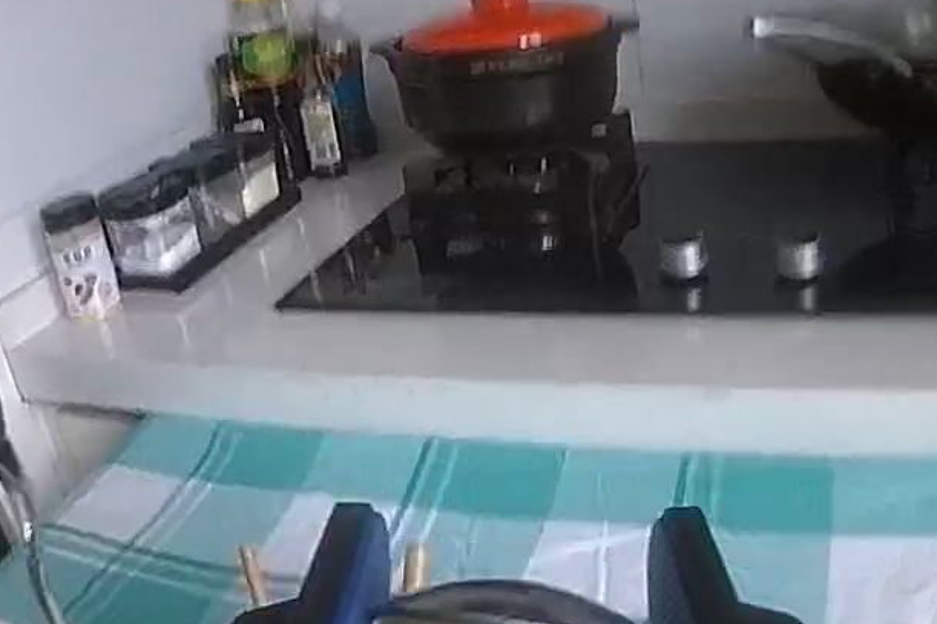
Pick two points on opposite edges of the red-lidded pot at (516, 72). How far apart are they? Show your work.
Actual size ≈ 20.3 cm
Edge pixels: (393, 73), (616, 56)
Apparent size = sqrt((616 - 393)^2 + (73 - 56)^2) = 224 px
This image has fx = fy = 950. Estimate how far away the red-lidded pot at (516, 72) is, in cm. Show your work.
Distance = focal length * actual size / apparent size = 950 * 20.3 / 224 = 86.1 cm
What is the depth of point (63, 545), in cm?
59.4
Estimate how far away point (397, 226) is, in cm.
91.8
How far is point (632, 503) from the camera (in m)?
0.563
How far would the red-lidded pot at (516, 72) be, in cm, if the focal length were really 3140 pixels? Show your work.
Distance = focal length * actual size / apparent size = 3140 * 20.3 / 224 = 284.6 cm
